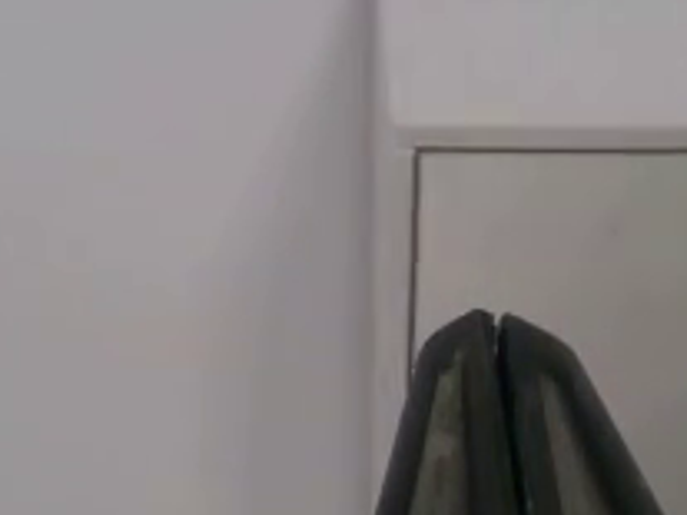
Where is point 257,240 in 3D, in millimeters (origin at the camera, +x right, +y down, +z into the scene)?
(-59, -10, 767)

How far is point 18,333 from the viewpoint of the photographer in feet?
2.666

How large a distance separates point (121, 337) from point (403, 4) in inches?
14.07

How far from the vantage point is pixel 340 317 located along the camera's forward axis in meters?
0.797

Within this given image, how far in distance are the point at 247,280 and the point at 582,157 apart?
1.190 feet

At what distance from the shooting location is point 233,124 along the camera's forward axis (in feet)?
2.375

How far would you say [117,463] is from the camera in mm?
879

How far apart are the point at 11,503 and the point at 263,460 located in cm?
21.9

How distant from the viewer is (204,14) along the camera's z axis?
0.689 m

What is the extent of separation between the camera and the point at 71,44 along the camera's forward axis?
700 mm

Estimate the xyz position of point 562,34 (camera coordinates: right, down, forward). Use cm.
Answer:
(10.8, -10.8, 54.6)

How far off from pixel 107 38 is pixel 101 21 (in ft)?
0.034

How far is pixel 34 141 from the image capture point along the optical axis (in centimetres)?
73.4

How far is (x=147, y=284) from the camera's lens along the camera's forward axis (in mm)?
787

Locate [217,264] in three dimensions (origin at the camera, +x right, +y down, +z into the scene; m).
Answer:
(-0.088, 0.006, 0.777)

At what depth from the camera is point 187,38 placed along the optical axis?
2.283ft

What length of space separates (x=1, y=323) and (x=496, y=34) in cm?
44.7
